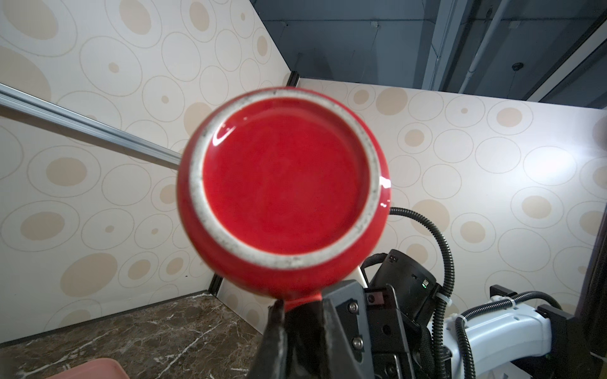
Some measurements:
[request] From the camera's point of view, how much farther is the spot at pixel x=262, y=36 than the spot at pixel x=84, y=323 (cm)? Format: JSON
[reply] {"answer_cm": 22}
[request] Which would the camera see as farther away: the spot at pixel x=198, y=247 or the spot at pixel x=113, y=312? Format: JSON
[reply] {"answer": "spot at pixel x=113, y=312"}
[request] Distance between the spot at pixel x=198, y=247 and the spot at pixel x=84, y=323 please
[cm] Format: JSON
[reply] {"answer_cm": 72}
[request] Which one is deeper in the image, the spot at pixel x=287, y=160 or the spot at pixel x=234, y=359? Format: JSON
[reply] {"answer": "spot at pixel x=234, y=359"}
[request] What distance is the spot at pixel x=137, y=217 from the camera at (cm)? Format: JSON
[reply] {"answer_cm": 58}
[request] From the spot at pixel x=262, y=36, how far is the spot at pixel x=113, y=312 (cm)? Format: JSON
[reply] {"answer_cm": 92}
